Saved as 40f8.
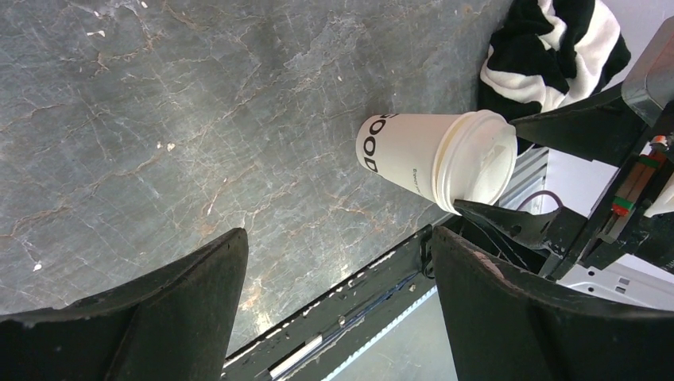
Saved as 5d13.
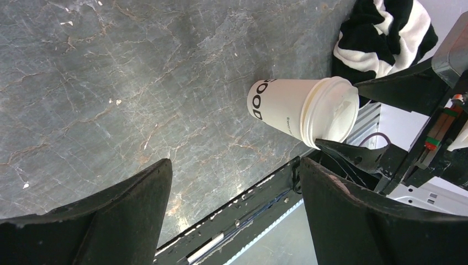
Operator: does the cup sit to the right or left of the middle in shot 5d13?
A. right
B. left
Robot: A
